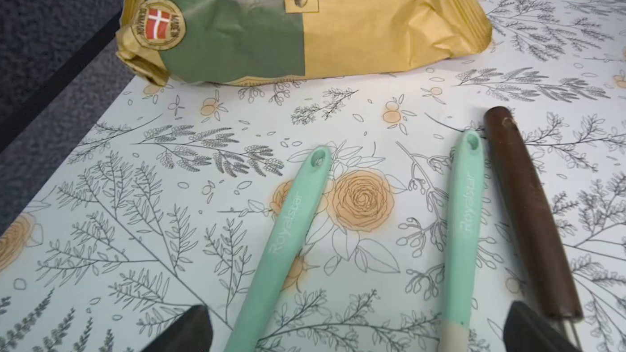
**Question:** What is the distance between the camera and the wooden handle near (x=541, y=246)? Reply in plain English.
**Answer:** In camera coordinates, the wooden handle near (x=541, y=246) has a depth of 144 mm.

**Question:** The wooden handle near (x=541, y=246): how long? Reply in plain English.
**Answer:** In real life, the wooden handle near (x=541, y=246) is about 113 mm long.

